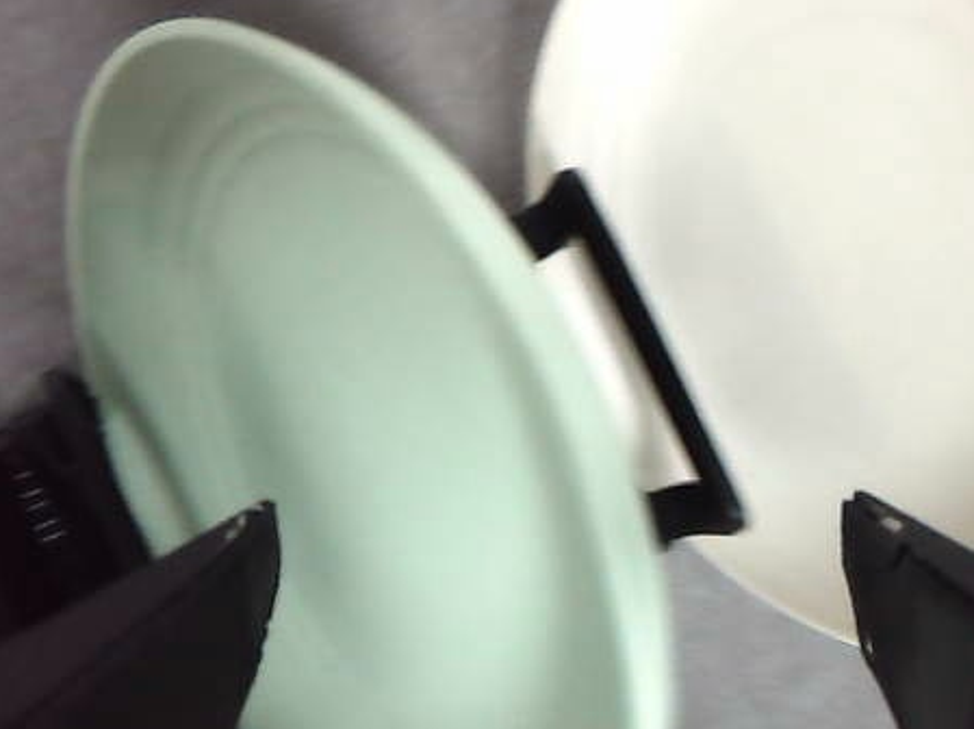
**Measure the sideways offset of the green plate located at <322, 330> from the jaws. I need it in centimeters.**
5.5 cm left

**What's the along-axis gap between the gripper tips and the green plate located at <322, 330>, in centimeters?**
about 9.6 cm

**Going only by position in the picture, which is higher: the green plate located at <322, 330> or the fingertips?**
the green plate located at <322, 330>

